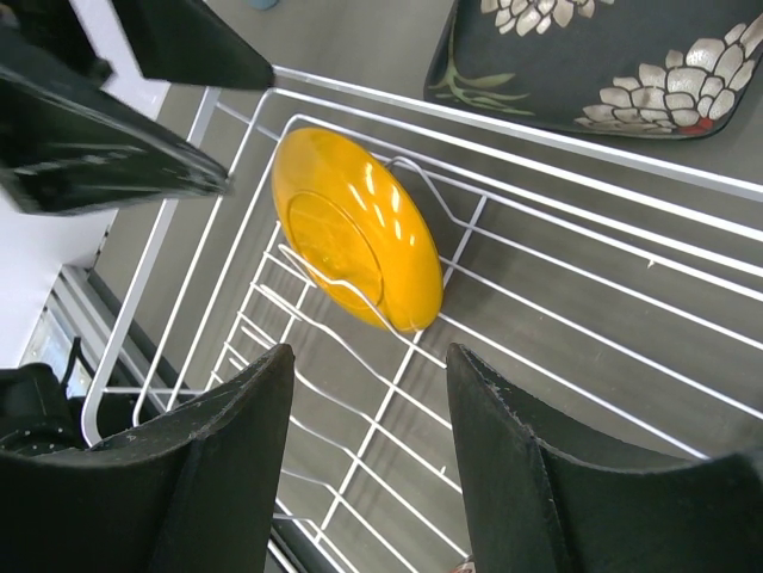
Prompt: Tell me if the fingertips are on the left or right side of the dish rack seen at 602,267 as seen in the image.
Response: left

Prompt: Relative position in the image: is the small yellow round dish seen at 351,220 right or left of the dish rack seen at 602,267?
Response: left

